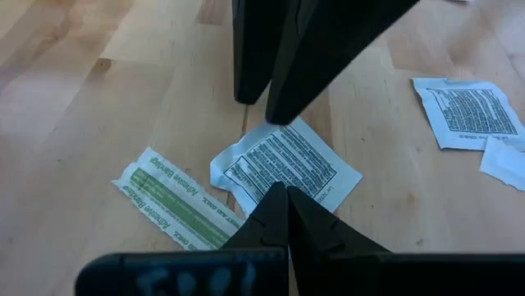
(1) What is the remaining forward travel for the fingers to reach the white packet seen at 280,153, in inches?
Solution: It's 0.8in.
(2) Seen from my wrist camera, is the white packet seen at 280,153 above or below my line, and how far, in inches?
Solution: 0.5in up in the wrist view.
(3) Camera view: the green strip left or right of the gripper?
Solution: Pretty sure it's left.
